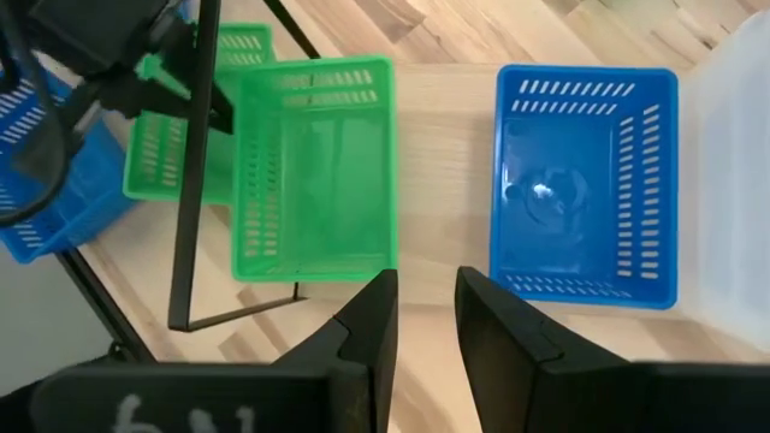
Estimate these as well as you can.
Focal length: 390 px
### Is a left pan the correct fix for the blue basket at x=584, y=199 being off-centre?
No

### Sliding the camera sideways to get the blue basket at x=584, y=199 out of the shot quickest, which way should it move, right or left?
Left

